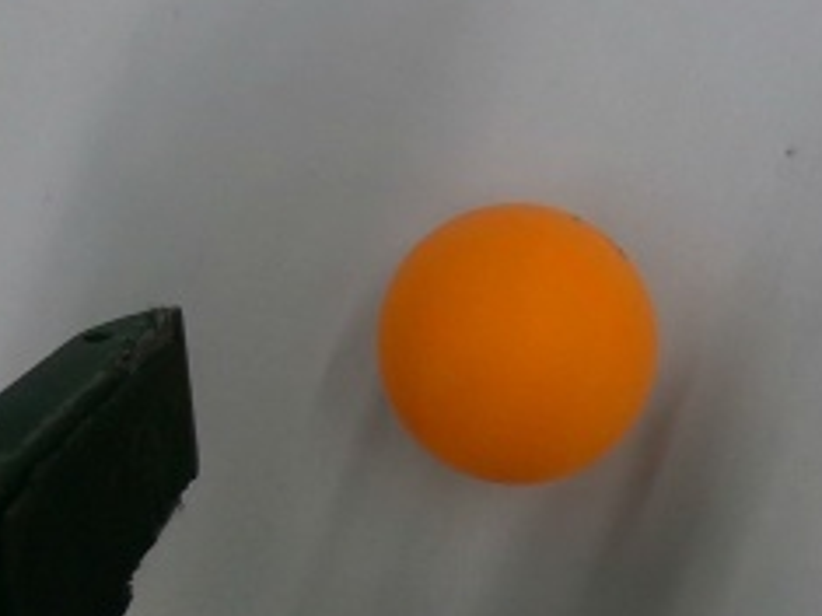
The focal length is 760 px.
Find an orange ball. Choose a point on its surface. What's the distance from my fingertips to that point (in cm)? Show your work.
Where the fingertips would meet: at (533, 341), depth ≈ 11.4 cm
Orange ball: at (515, 337), depth ≈ 10.2 cm
Forward = object depth − fingertip depth = 10.2 − 11.4 = -1.2 cm
Right of the fingertips ≈ -0.3 cm
Down from the fingertips ≈ -0.1 cm
Distance = √(forward² + right² + down²) = √((-1.2)² + (-0.3)² + (-0.1)²) = 1.2 cm
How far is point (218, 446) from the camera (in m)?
0.148
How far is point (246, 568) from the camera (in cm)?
14.5
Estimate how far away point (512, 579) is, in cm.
13.7
